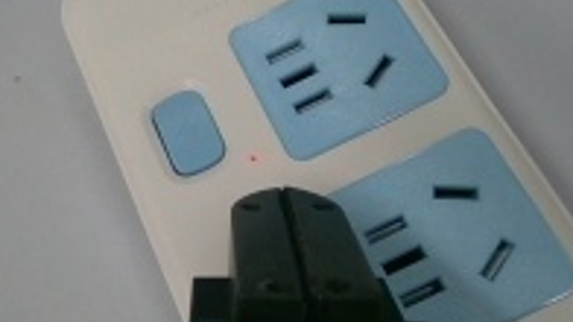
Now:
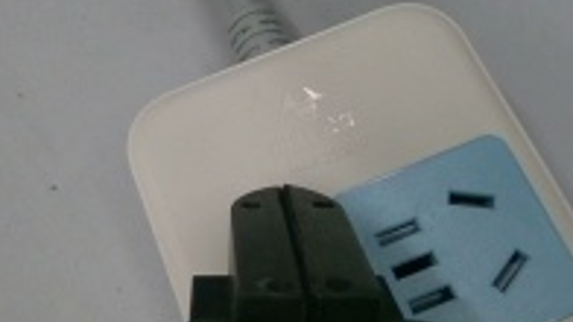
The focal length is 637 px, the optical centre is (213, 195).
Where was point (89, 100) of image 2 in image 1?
[44, 3]
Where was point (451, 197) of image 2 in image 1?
[330, 19]
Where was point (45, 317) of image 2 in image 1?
[12, 181]
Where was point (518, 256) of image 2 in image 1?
[388, 58]
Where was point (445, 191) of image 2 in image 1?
[324, 14]
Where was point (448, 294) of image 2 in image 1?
[328, 95]
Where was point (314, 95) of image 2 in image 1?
out of view
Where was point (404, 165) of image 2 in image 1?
out of view
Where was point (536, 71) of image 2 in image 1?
out of view
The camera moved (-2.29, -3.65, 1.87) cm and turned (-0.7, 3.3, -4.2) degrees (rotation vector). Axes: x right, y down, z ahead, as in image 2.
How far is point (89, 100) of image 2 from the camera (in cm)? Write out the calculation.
Match in image 1: (44, 3)
Lens distortion: small
With the camera's turn undone = (44, 3) rotated by (0.7, -3.3, 4.2) degrees = (19, -22)
Shift in y = -22 - 100 = -122 px
Pixels from centre = -22 - 195 = -217 px
Depth = (focal length · move down - pixels from centre · move ahead) / shift = (637 · (-3.65) - (-217) · 1.87) / (-122) = (-2325.05 - (-405.79)) / (-122) = -1919.26 / (-122) = 15.7 cm
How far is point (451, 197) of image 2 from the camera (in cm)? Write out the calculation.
Match in image 1: (330, 19)
Lens distortion: small
With the camera's turn undone = (330, 19) rotated by (0.7, -3.3, 4.2) degrees = (306, 20)
Shift in y = 20 - 197 = -177 px
Pixels from centre = 20 - 195 = -175 px
Depth = (focal length · move down - pixels from centre · move ahead) / shift = (637 · (-3.65) - (-175) · 1.87) / (-177) = (-2325.05 - (-327.25)) / (-177) = -1997.8 / (-177) = 11.3 cm
